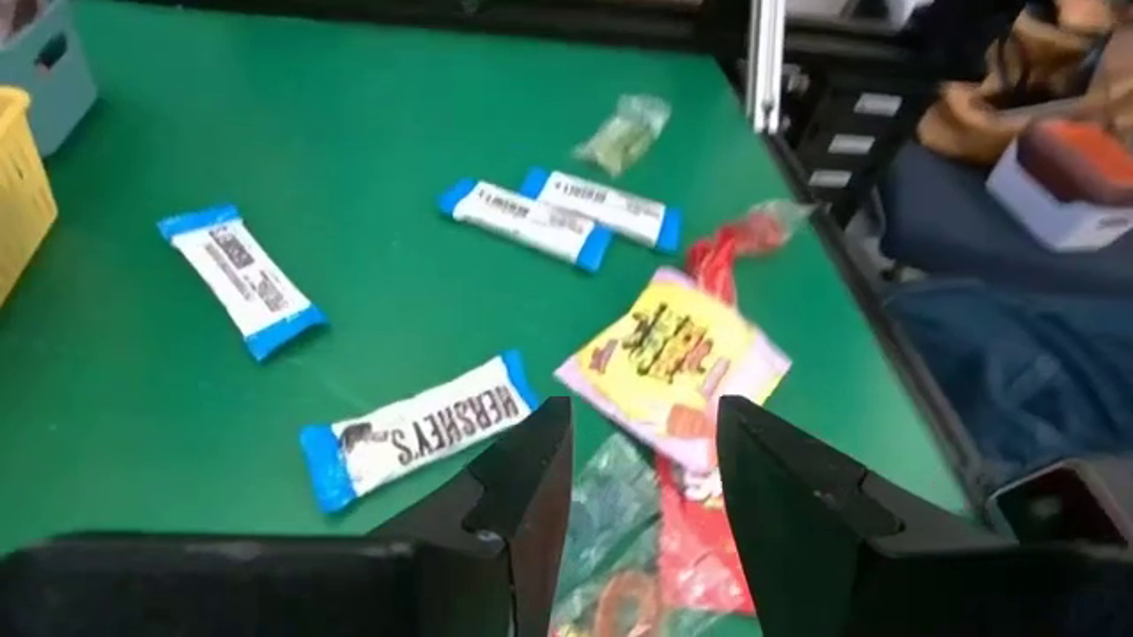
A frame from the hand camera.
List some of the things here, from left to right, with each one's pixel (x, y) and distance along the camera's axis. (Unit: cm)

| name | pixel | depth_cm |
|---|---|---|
| yellow plastic basket | [27, 204] | 24.1 |
| gray plastic basket | [45, 59] | 27.5 |
| clear plastic candy bag | [615, 494] | 22.3 |
| clear plastic candy bag | [636, 122] | 37.7 |
| yellow pink candy bag | [662, 368] | 25.1 |
| red plastic wrapper | [700, 565] | 20.9 |
| red candy bag | [700, 563] | 21.0 |
| red plastic wrapper | [767, 227] | 32.9 |
| blue chair | [939, 214] | 91.1 |
| white box | [1059, 225] | 88.0 |

